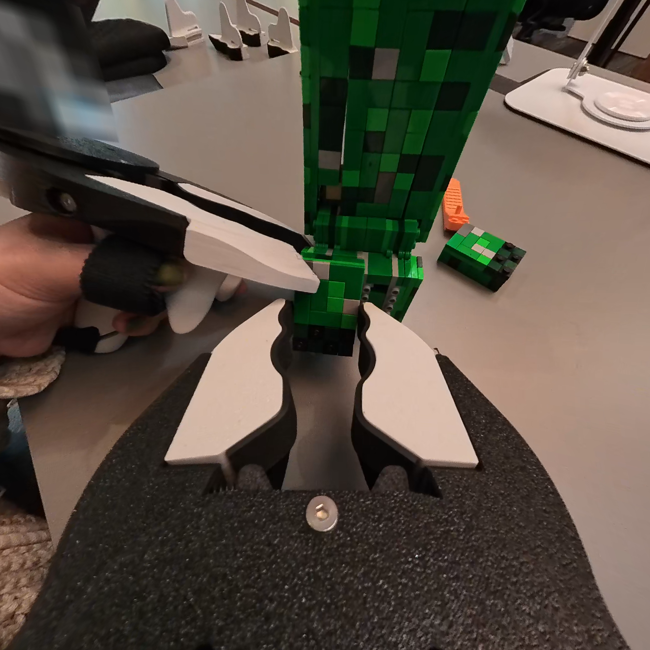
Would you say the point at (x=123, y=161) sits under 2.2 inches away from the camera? nope
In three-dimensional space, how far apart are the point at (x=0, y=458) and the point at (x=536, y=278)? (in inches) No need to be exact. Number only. 15
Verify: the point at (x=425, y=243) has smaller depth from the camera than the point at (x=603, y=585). nope
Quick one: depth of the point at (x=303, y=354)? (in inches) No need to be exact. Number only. 7
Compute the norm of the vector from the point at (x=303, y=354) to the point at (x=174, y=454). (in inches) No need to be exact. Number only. 4
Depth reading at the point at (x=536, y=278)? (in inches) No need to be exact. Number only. 8
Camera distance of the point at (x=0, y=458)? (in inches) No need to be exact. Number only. 6
